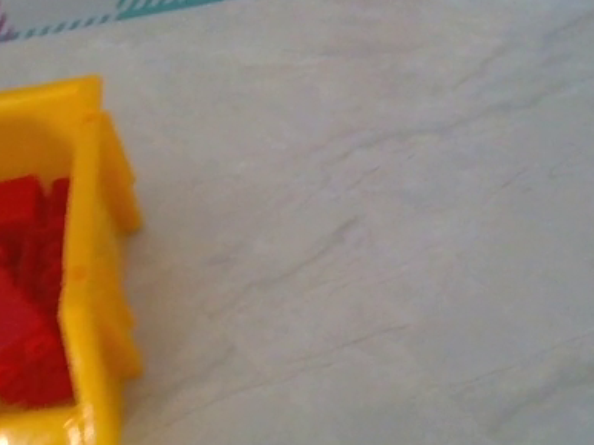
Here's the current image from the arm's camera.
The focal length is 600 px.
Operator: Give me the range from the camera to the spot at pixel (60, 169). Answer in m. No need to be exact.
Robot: 0.32
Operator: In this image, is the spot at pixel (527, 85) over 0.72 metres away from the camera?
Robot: No.
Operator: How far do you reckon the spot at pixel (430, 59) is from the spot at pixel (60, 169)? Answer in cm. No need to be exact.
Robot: 25
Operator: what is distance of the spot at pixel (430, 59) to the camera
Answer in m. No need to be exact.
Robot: 0.41
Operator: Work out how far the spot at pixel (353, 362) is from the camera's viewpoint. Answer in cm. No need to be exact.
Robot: 27
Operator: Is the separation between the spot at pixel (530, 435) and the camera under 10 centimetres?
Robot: No.
